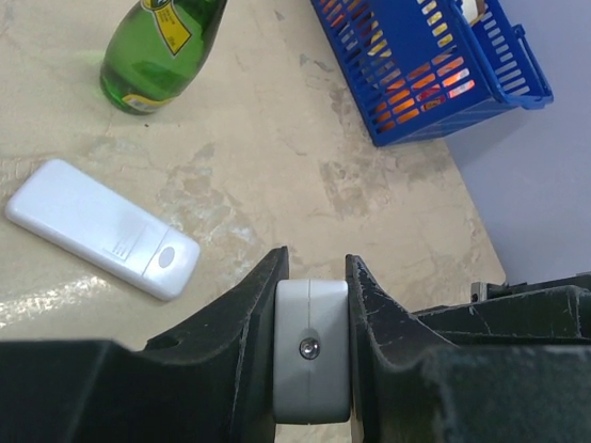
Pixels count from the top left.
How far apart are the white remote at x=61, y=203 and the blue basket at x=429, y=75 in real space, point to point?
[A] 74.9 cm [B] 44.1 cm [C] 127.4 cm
[B] 44.1 cm

